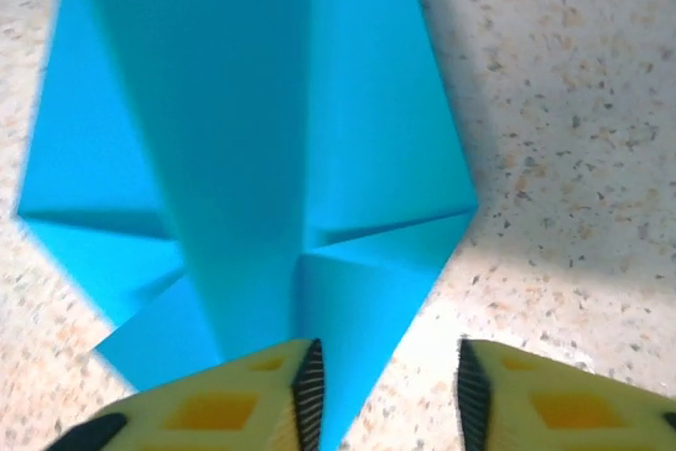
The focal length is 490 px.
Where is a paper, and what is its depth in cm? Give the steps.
Pixel: (248, 183)
Opposite edges: (24, 187), (467, 170)
Span in the image = sqrt((467 - 24)^2 + (187 - 170)^2) = 443 px
True span: about 12.5 cm
Distance = focal length * true span / span in the image = 490 * 12.5 / 443 = 13.8 cm
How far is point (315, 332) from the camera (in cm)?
15.0
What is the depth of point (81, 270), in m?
0.143
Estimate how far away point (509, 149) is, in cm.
13.5
